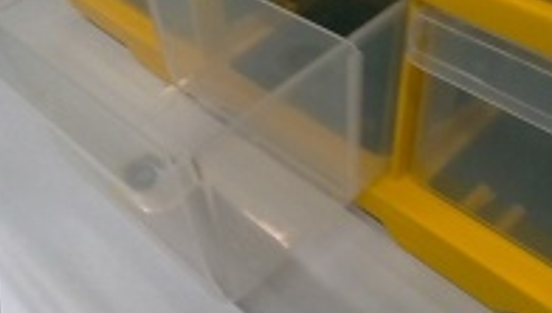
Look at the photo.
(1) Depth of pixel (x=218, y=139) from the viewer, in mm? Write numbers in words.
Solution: One hundred sixty-four millimetres.
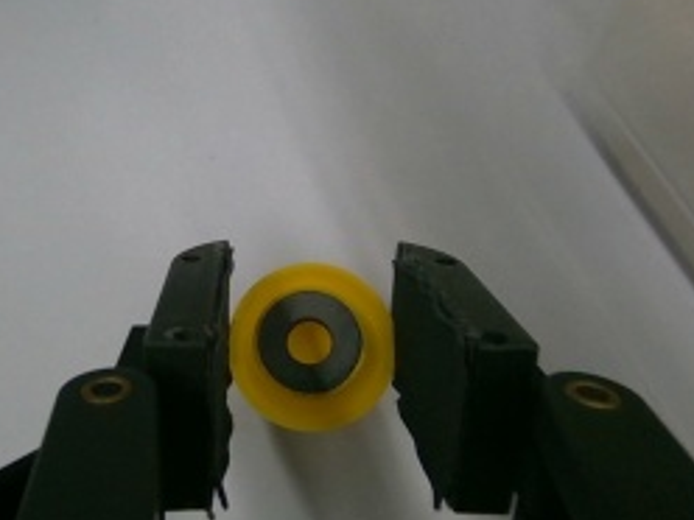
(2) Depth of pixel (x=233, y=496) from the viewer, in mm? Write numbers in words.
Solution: One hundred eighteen millimetres.
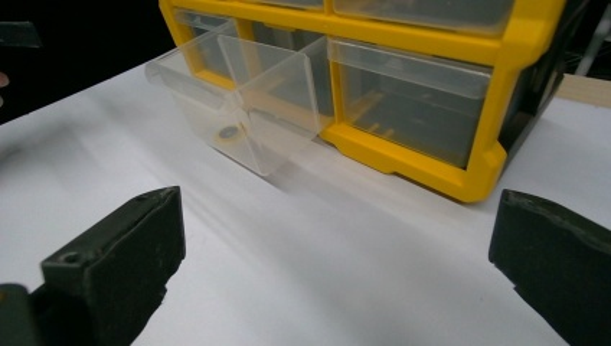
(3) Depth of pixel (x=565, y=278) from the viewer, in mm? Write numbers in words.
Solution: Sixty-seven millimetres.
